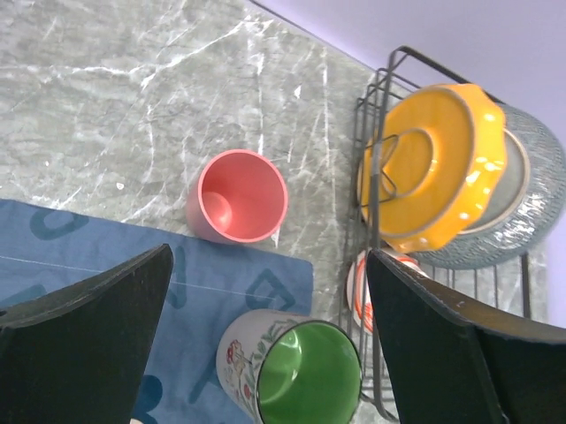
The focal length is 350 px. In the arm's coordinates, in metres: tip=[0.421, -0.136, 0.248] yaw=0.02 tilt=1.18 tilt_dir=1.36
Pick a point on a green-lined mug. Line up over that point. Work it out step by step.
Green-lined mug: pixel (289, 367)
Going straight down, the gripper lands at: (163, 276)
Offset right in the picture ≈ 0.140 m
Offset up in the picture ≈ -0.093 m
Picture right, in the arm's axes = (cos(yaw), sin(yaw)) = (cos(0.02), sin(0.02)) = (1.000, 0.020)
Picture up, in the arm's axes = (-sin(yaw), cos(yaw)) = (-0.020, 1.000)
Move = offset right * picture right + offset up * picture up = 0.140 * (1.000, 0.020) + (-0.093) * (-0.020, 1.000) = (0.142, -0.090) m
New position = tip + move = (0.421, -0.136) + (0.142, -0.090) = (0.563, -0.226) m
Length of the move = sqrt(0.142^2 + (-0.090)^2) = 0.168 m
Already lined up (within 0.02 m)? 0.168 >= 0.02, so no
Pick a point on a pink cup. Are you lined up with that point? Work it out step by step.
Pink cup: pixel (236, 202)
Going straight down, the gripper lands at: (163, 276)
Offset right in the picture ≈ 0.064 m
Offset up in the picture ≈ 0.079 m
Picture right, in the arm's axes = (cos(yaw), sin(yaw)) = (cos(0.02), sin(0.02)) = (1.000, 0.020)
Picture up, in the arm's axes = (-sin(yaw), cos(yaw)) = (-0.020, 1.000)
Move = offset right * picture right + offset up * picture up = 0.064 * (1.000, 0.020) + 0.079 * (-0.020, 1.000) = (0.062, 0.080) m
New position = tip + move = (0.421, -0.136) + (0.062, 0.080) = (0.483, -0.056) m
Length of the move = sqrt(0.062^2 + 0.080^2) = 0.101 m
Lined up (within 0.02 m)? 0.101 >= 0.02, so no
